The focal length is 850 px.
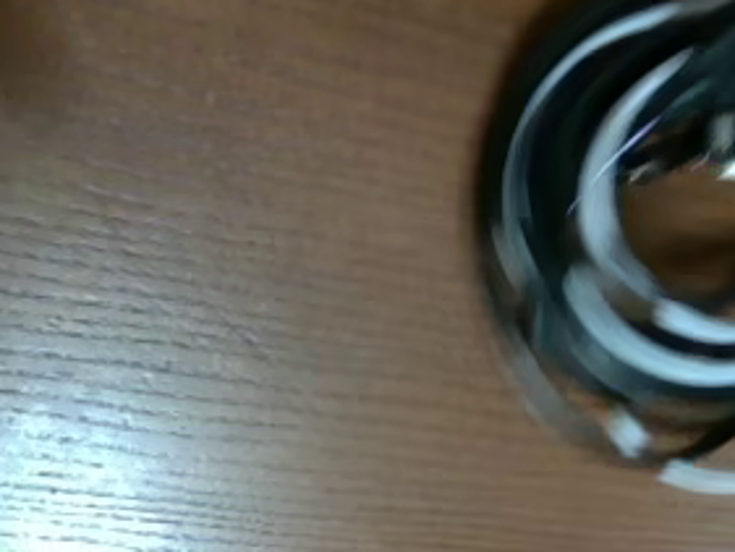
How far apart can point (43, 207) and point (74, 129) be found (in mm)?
16

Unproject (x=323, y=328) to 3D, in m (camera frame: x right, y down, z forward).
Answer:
(-0.010, 0.012, 0.183)

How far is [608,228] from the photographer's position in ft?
0.630

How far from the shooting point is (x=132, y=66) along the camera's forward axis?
6.17 inches

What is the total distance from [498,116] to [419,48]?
0.022 meters

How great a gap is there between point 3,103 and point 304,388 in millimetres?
82

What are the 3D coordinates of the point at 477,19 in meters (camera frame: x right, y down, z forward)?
(0.022, -0.050, 0.173)

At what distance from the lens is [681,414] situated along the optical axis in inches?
8.58

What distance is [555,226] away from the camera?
0.616ft

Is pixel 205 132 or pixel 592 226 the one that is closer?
pixel 205 132

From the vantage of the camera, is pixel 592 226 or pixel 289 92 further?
pixel 592 226

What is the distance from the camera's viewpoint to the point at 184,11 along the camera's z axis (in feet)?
0.514

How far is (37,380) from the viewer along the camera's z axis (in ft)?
0.553

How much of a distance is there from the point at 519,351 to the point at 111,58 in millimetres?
109

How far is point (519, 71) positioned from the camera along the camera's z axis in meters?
0.179

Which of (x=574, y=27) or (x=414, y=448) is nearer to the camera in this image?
(x=574, y=27)

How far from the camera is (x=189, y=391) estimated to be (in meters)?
0.178

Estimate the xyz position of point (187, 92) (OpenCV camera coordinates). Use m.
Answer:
(-0.033, -0.034, 0.161)

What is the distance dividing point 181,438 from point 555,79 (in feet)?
0.359

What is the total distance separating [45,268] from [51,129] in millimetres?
26

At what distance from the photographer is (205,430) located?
182 mm
